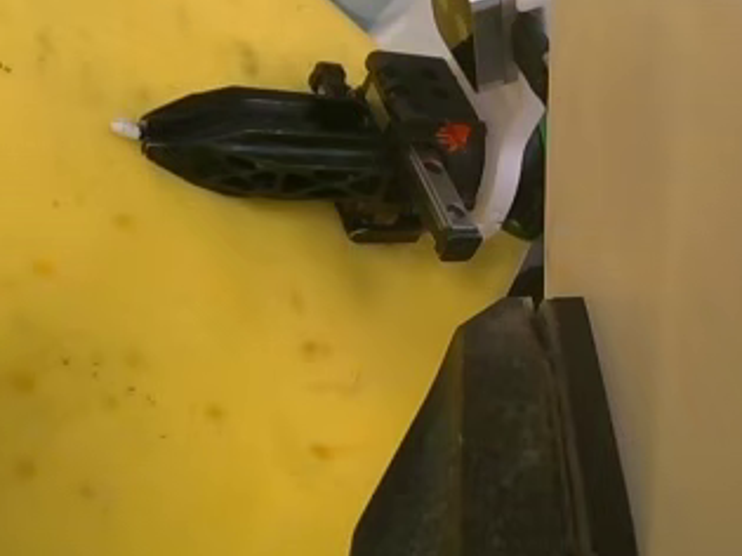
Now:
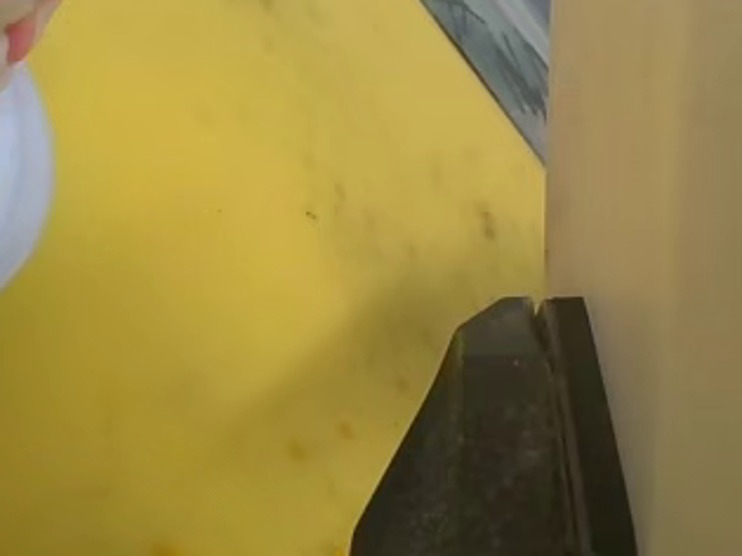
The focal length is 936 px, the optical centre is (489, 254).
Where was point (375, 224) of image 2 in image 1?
[94, 71]
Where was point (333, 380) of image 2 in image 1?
[27, 222]
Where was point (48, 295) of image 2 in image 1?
out of view
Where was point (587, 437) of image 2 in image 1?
on the gripper
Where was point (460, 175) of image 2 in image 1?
[216, 17]
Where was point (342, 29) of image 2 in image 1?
out of view
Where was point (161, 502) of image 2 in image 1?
out of view
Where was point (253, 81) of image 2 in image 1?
out of view
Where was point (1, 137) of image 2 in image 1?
out of view
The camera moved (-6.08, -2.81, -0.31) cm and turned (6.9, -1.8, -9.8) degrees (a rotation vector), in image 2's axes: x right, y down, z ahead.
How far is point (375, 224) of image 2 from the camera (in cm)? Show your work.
Match in image 1: (94, 71)
Lens distortion: small
Corrected for the turn = (94, 71) rotated by (-6.9, 1.8, 9.8) degrees = (162, 127)
Parallax in x = 162 − 375 = -213 px
Pixels from centre = 162 − 489 = -327 px
Depth = (focal length × move right − pixels from centre × move ahead) / parallax = (936 × (-6.08) − (-327) × (-0.31)) / (-213) = (-5690.88 − 101.37) / (-213) = -5792.25 / (-213) = 27.2 cm
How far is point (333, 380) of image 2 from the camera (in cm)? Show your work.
Match in image 1: (27, 222)
Lens distortion: small
Corrected for the turn = (27, 222) rotated by (-6.9, 1.8, 9.8) degrees = (66, 259)
Parallax in x = 66 − 333 = -267 px
Pixels from centre = 66 − 489 = -423 px
Depth = (focal length × move right − pixels from centre × move ahead) / parallax = (936 × (-6.08) − (-423) × (-0.31)) / (-267) = (-5690.88 − 131.13) / (-267) = -5822.01 / (-267) = 21.8 cm
